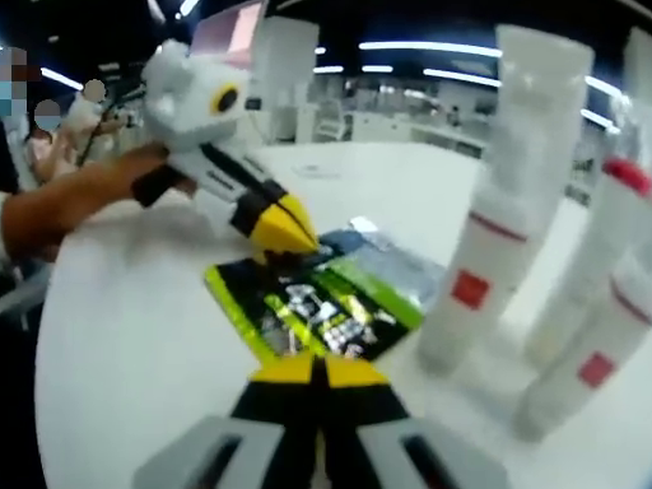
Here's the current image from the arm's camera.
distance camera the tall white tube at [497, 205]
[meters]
0.083 m.

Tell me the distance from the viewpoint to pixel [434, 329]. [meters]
0.119 m.

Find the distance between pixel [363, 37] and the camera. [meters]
3.880 m.

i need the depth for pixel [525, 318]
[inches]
6.1 in.

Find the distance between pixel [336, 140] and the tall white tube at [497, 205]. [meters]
3.483 m.

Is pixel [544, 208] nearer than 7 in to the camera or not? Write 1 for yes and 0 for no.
1

